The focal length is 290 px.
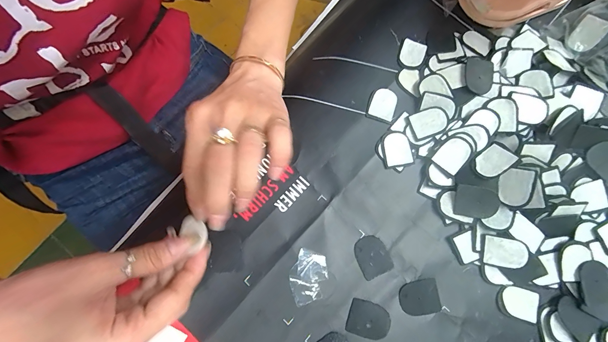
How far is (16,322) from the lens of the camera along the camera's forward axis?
0.538 ft

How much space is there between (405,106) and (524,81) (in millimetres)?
107

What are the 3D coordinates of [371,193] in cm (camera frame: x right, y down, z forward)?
(6.3, 2.0, 26.9)

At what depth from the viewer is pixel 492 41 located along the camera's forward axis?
0.285 m

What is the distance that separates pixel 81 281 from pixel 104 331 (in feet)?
0.110

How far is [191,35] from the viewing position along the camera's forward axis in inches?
16.26

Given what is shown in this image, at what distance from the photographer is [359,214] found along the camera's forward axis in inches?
10.51

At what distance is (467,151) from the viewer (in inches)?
10.10

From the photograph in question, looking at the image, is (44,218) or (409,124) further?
(44,218)

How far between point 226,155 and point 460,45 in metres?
0.258

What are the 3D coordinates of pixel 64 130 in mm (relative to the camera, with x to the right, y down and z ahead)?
(-267, -46, 339)

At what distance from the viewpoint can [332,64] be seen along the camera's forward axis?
29.8 cm

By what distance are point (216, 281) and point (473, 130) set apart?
26.3 cm

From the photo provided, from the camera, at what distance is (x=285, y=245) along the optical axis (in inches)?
10.33

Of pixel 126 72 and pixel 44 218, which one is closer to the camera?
pixel 126 72

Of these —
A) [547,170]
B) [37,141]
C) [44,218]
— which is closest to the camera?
[547,170]

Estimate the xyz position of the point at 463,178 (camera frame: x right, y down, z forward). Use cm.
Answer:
(14.1, 0.7, 25.3)

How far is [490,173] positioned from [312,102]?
17.2 centimetres

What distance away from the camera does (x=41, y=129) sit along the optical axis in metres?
0.334

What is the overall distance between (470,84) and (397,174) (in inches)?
4.20

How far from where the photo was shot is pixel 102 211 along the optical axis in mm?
412

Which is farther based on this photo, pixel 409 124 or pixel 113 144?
pixel 113 144

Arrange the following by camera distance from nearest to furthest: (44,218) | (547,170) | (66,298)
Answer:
(66,298), (547,170), (44,218)
